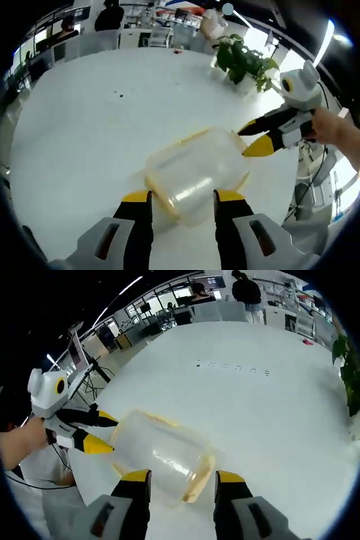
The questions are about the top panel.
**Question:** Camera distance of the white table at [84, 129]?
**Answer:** around 0.21m

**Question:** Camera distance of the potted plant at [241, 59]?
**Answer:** around 0.42m

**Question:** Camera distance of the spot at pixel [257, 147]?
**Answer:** around 0.16m

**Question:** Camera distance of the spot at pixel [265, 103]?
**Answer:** around 0.66m

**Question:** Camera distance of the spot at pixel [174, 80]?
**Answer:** around 0.44m

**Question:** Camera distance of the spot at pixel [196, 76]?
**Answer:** around 0.53m

